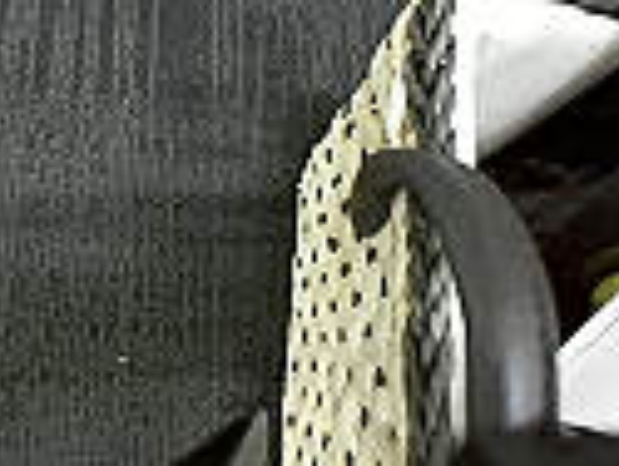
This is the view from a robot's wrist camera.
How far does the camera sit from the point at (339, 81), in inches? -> 13.0 in
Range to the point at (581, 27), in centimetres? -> 16.0 cm
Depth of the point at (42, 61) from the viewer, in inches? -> 10.9 in
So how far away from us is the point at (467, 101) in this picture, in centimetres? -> 13.4 cm
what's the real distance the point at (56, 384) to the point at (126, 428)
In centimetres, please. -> 4.3 cm
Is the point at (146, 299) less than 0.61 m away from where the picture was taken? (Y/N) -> Y
